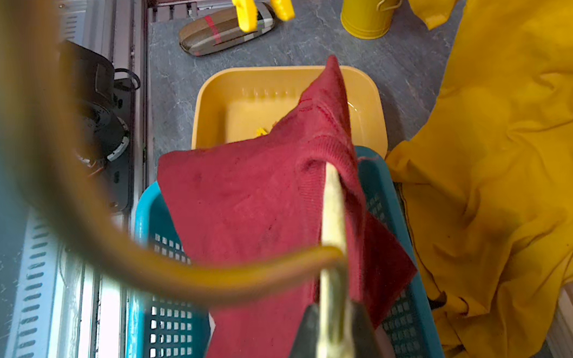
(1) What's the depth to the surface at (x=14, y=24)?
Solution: 3.7 centimetres
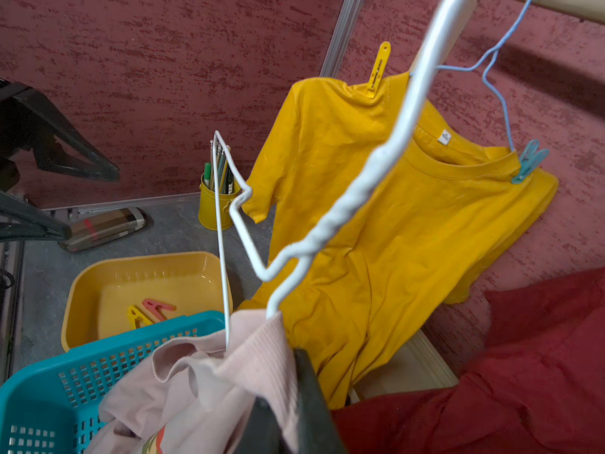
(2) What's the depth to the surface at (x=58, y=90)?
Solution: 43.9 centimetres
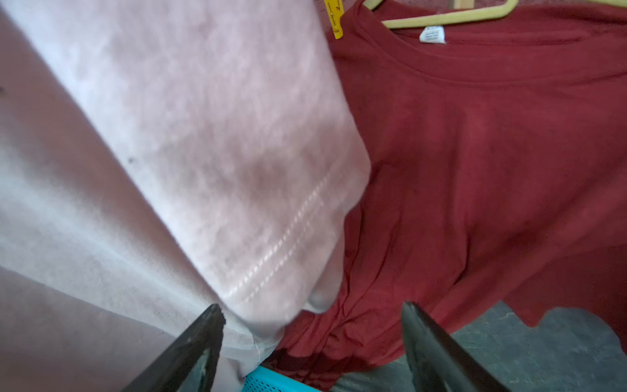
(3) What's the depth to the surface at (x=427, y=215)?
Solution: 31.9 centimetres
